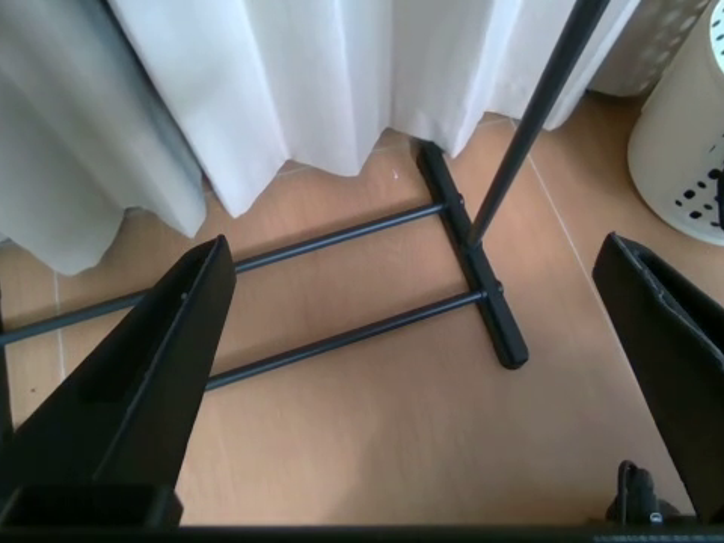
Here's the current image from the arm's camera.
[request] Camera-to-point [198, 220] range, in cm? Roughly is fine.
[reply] 79 centimetres
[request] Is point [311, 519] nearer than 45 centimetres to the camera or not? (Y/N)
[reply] N
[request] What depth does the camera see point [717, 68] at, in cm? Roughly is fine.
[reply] 59 centimetres
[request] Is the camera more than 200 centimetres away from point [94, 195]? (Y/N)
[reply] N
